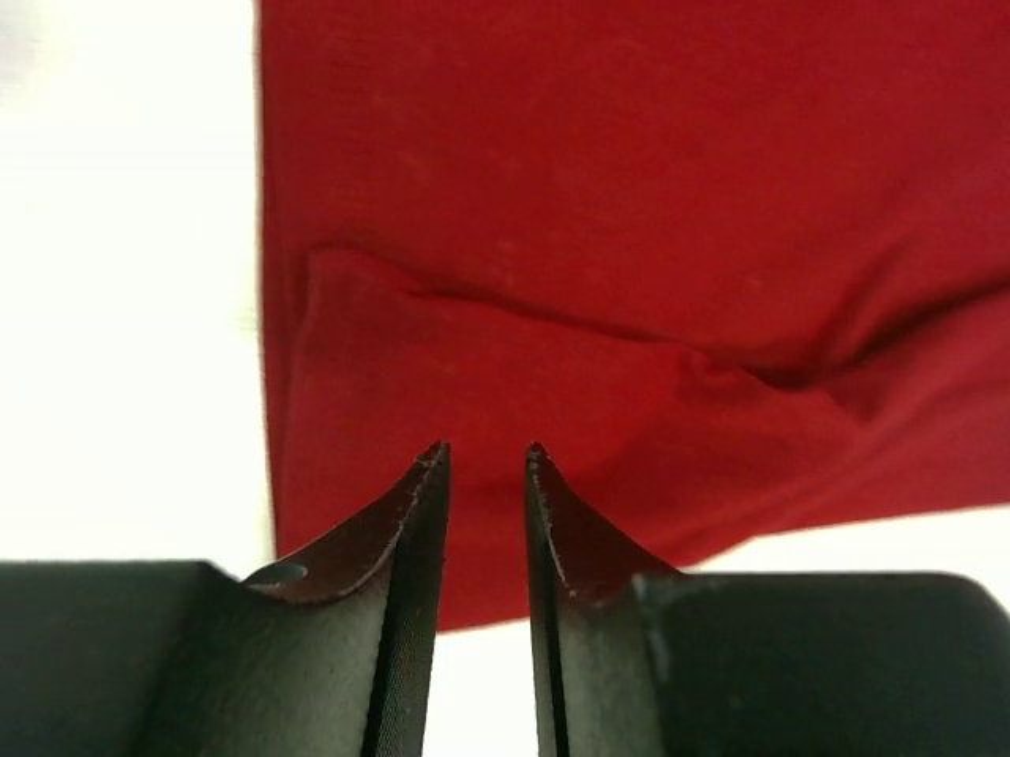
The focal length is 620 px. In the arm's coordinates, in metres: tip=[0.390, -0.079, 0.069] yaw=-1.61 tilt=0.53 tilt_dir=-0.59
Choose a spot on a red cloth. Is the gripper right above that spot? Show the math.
Red cloth: pixel (685, 245)
Spot straight below the gripper: (434, 392)
Gap right in the image: about 0.086 m
Gap up in the image: about 0.044 m
Image right, in the arm's axes = (cos(yaw), sin(yaw)) = (cos(-1.61), sin(-1.61)) = (-0.039, -0.999)
Image up, in the arm's axes = (-sin(yaw), cos(yaw)) = (0.999, -0.039)
Move = gap right * image right + gap up * image up = 0.086 * (-0.039, -0.999) + 0.044 * (0.999, -0.039) = (0.041, -0.088) m
New position = tip + move = (0.390, -0.079) + (0.041, -0.088) = (0.431, -0.167) m
Distance to move = sqrt(0.041^2 + (-0.088)^2) = 0.097 m
Lined up (within 0.02 m)? 0.097 >= 0.02, so no
